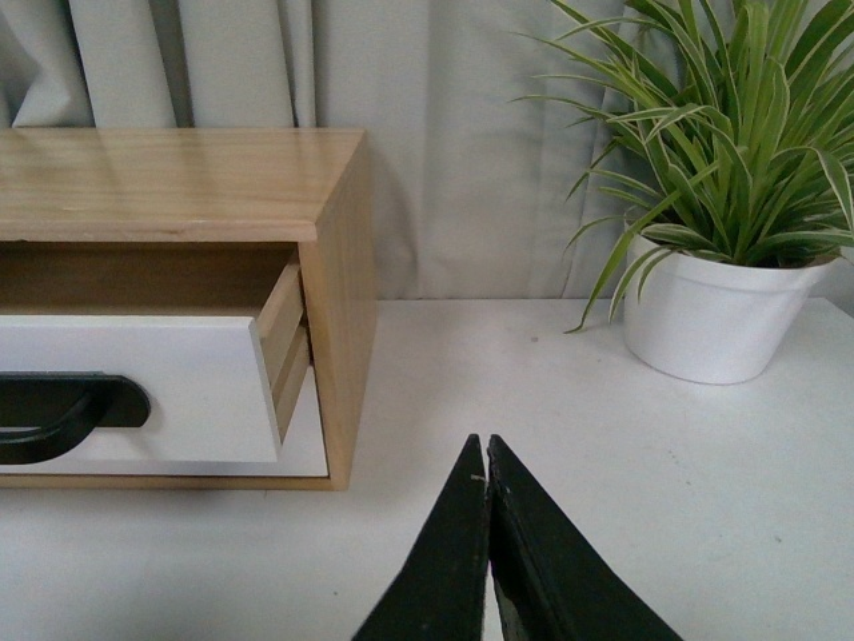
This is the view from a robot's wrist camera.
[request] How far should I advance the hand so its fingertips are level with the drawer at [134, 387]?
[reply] Approx. 10.8 cm
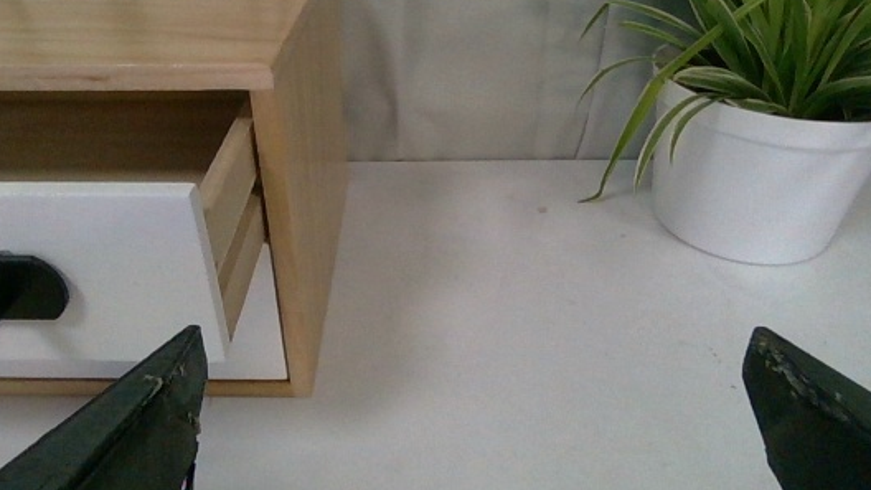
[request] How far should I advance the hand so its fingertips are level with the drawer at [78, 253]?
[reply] Approx. 11.2 cm
